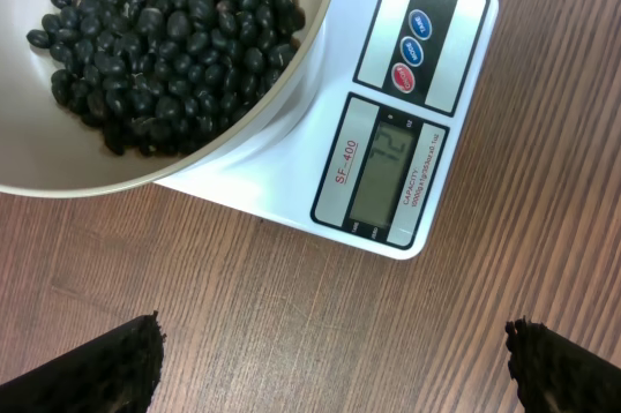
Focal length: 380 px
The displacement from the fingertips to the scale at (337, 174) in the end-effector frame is 4 millimetres to the left, 3 millimetres up and 106 millimetres forward.
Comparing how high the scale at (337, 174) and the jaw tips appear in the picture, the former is higher.
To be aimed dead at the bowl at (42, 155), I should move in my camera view up.
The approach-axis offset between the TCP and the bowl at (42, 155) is 63 millimetres.
